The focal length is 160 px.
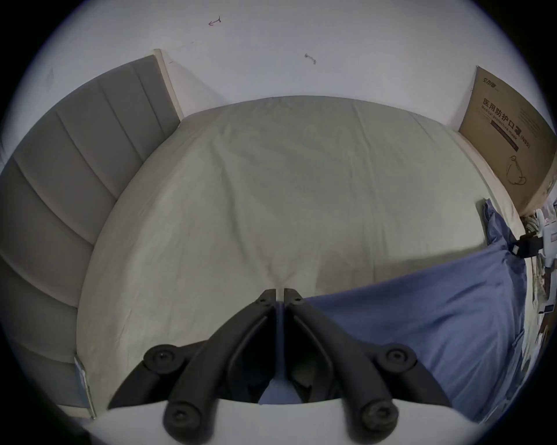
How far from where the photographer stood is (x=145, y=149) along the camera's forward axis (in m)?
0.40

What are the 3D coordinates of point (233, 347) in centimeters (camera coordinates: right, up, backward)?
(-1.8, -5.0, -5.3)

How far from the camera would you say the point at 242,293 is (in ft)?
0.54

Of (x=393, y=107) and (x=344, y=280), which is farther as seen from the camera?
(x=393, y=107)

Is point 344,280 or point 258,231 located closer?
point 344,280

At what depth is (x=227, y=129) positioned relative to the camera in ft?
1.29

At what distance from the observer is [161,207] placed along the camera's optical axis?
255 millimetres

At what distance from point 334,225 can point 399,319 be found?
0.14 m

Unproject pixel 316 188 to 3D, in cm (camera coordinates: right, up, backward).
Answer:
(5.6, 5.1, -23.7)

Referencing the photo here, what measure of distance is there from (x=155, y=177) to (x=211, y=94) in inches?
18.77

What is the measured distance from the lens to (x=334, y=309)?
0.13m

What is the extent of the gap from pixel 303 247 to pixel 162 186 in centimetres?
31.2

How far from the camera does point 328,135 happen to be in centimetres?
32.5

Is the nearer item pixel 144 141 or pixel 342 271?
pixel 342 271

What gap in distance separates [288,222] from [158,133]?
0.60 metres

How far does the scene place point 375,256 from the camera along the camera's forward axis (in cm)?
17.2

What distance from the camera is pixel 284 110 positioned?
1.425 ft
